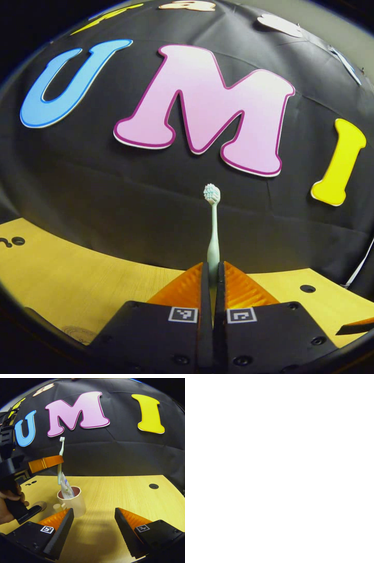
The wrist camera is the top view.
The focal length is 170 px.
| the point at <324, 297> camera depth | 22.0 cm |
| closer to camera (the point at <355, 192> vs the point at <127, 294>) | the point at <127, 294> |
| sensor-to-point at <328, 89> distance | 29.0 cm |
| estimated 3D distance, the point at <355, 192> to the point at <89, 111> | 80.5 cm |
